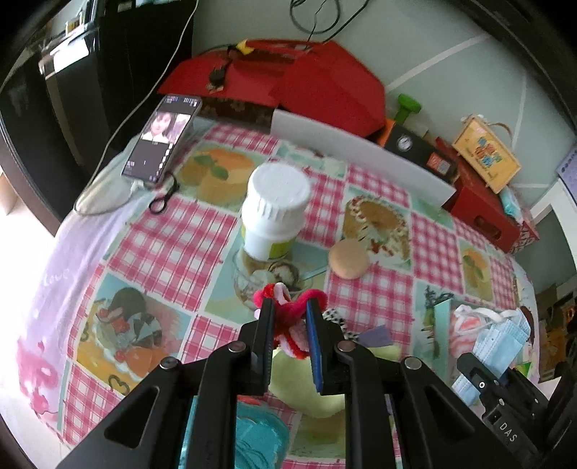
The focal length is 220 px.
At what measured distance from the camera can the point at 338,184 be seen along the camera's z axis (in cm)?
31.1

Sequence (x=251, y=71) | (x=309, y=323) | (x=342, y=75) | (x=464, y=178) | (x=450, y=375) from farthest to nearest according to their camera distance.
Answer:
(x=464, y=178)
(x=251, y=71)
(x=342, y=75)
(x=450, y=375)
(x=309, y=323)

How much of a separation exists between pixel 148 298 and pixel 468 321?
14.86 inches

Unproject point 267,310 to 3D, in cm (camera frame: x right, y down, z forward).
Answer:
(-1.0, 2.9, 10.0)

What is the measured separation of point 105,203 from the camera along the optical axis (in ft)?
0.73

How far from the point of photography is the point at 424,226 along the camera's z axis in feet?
1.03

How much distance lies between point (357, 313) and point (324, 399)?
106 millimetres

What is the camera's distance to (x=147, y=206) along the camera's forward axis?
0.781ft

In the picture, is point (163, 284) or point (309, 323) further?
point (163, 284)

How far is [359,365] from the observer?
0.06 metres

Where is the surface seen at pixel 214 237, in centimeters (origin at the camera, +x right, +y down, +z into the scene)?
(-8.2, -1.2, 24.0)

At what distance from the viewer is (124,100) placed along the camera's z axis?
30.4 cm

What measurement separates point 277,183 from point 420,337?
243 mm

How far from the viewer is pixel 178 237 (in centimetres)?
22.8

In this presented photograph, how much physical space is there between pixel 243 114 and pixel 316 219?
38.3 cm

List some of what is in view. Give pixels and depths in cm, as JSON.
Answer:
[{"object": "phone", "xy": [162, 140], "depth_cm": 25.4}, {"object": "round beige puff", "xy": [347, 258], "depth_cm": 24.2}, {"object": "white bottle", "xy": [273, 213], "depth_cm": 16.0}]

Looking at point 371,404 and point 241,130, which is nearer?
point 371,404

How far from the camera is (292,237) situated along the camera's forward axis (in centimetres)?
19.8
